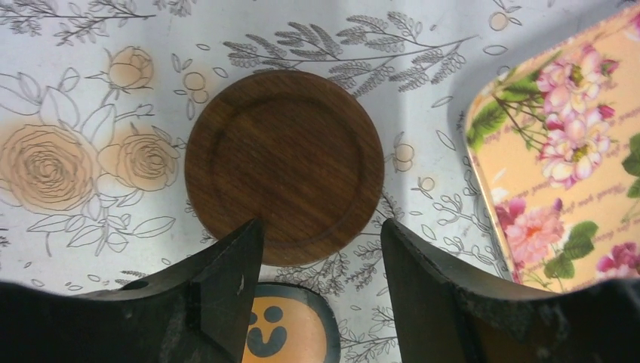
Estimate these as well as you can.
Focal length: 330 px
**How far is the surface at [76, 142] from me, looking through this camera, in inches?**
5.5

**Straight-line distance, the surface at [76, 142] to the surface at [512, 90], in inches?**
7.8

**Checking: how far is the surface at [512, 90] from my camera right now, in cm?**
15.2

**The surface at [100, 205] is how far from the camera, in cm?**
14.7

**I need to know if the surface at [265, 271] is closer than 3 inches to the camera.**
No.

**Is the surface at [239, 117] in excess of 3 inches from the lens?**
Yes.

